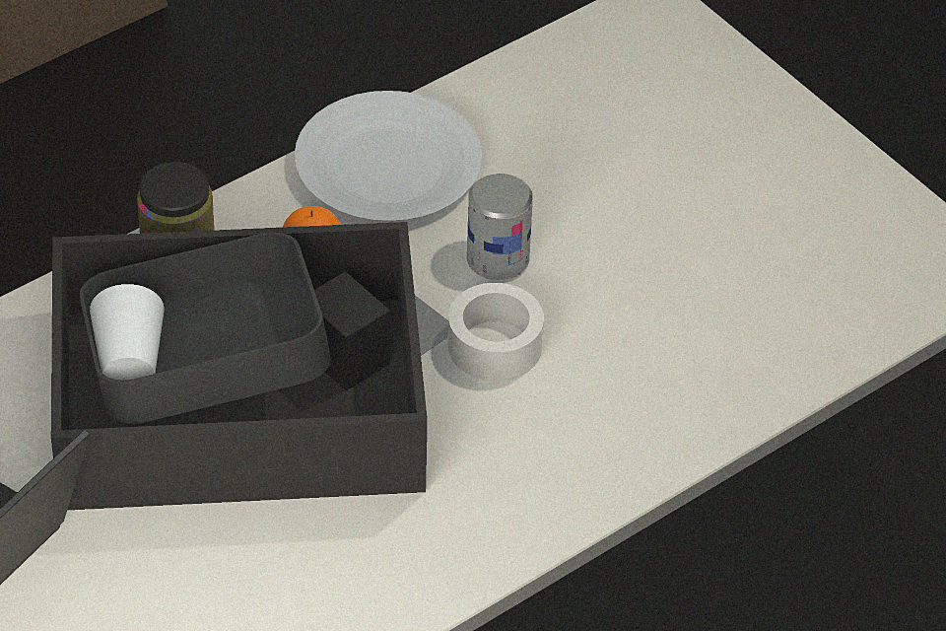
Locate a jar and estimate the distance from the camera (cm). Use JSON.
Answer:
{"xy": [174, 199], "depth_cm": 356.7}

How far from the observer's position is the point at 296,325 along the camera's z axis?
11.274 feet

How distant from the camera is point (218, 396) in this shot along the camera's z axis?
10.964ft

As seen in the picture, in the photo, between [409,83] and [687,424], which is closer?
[687,424]

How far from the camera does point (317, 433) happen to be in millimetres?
3325

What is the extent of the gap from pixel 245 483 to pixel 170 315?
23.0 cm

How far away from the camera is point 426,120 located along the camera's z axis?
3.80 metres

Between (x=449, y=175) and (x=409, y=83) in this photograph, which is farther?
(x=409, y=83)

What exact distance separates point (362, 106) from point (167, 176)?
0.32m

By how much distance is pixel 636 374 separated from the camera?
3541mm

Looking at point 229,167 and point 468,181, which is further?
point 229,167

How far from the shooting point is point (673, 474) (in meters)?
3.44

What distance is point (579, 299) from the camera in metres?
3.62

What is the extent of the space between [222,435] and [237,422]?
0.071 ft

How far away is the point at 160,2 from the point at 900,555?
5.272 ft

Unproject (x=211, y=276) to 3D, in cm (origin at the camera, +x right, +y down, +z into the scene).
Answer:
(-29.5, -4.4, 350.3)

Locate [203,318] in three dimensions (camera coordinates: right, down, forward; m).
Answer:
(-0.301, 0.004, 3.468)

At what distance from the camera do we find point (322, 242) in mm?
3527
